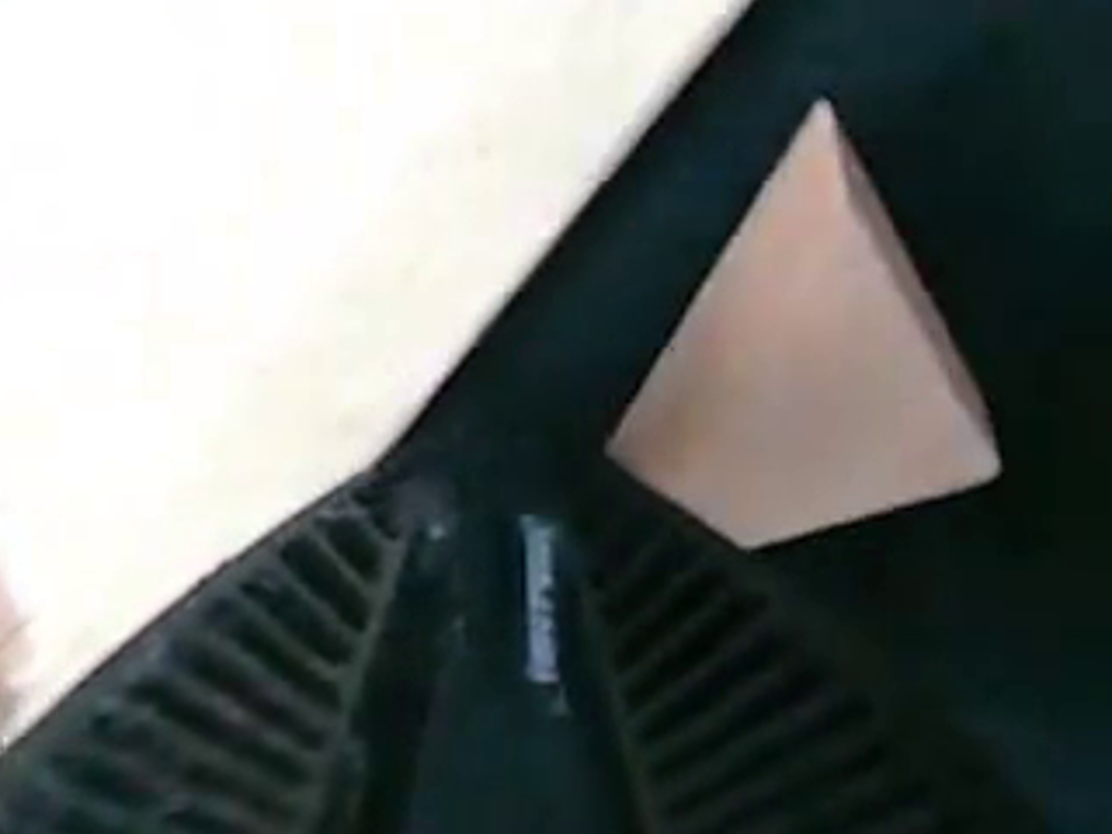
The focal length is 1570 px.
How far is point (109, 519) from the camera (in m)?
0.121
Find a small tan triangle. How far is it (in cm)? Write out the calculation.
Position in the image: (807, 363)
Edges: (608, 448), (922, 283)
Span in pixels = √((922 − 608)² + (448 − 283)²) = 355 px
True span ≈ 2.6 cm
Depth = focal length × true span ÷ span in pixels = 1570 × 2.6 ÷ 355 = 11.5 cm
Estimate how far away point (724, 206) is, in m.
0.108
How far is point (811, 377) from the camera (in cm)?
11.2
